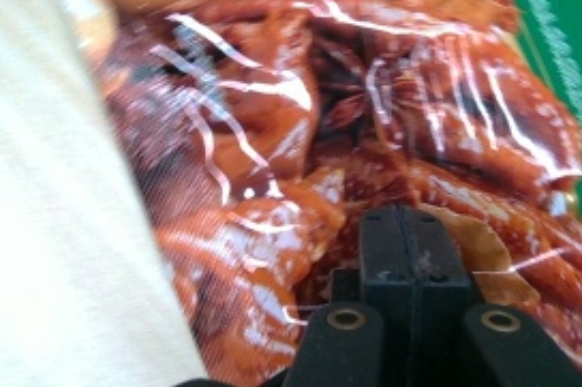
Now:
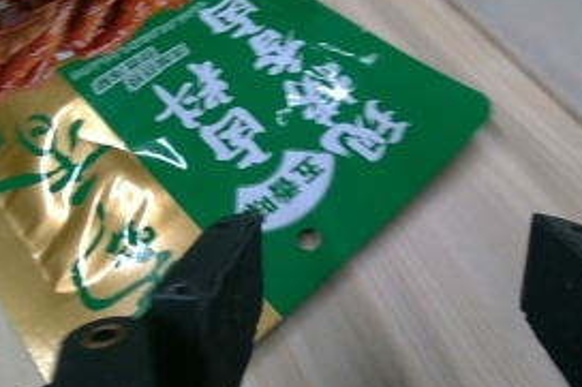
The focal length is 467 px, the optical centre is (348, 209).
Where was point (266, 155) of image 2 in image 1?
moved
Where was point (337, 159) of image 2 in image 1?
out of view
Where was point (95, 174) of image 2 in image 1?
moved
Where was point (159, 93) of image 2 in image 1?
moved
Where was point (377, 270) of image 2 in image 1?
out of view
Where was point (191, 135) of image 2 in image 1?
moved
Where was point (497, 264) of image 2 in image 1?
out of view
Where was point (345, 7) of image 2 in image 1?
out of view
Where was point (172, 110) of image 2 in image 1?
moved
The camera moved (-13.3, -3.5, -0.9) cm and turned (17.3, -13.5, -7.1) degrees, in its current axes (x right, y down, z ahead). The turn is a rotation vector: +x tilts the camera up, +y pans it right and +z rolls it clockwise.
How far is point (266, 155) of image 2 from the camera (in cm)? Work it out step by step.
Match in image 1: it moved, so can't triangulate
Depth ≈ 16.2 cm
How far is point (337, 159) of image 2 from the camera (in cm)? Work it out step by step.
Match in image 1: out of view, so can't triangulate
Depth ≈ 16.2 cm
